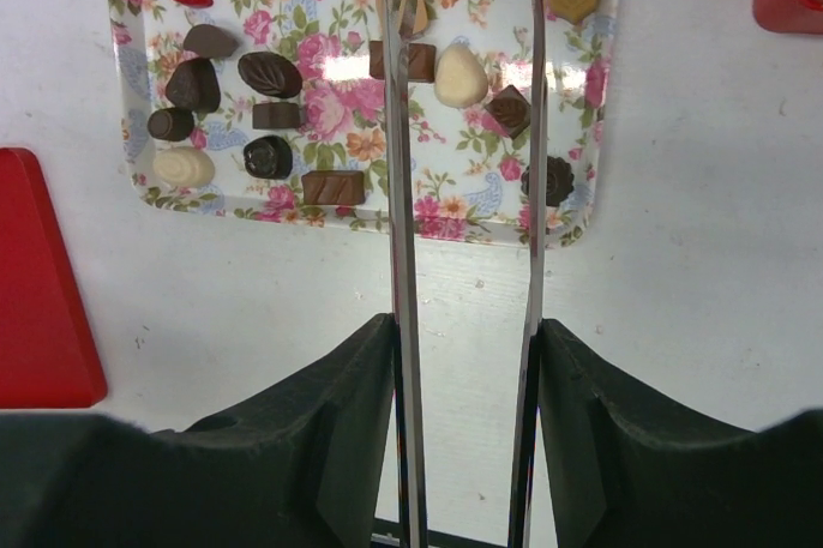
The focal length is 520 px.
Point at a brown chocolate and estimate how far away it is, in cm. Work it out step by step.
Location: (331, 187)
Edges: (304, 188), (364, 188)
Size in pixels = 364 - 304 = 60 px
Actual size ~ 3.6 cm
Depth = focal length * actual size / size in pixels = 520 * 3.6 / 60 = 31.2 cm
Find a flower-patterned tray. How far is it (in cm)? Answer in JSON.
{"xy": [300, 14], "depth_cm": 30.1}
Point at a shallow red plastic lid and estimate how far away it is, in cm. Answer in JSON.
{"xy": [35, 365], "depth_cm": 41.3}
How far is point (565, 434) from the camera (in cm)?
9.6
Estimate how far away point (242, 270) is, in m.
0.356
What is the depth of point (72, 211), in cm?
37.2
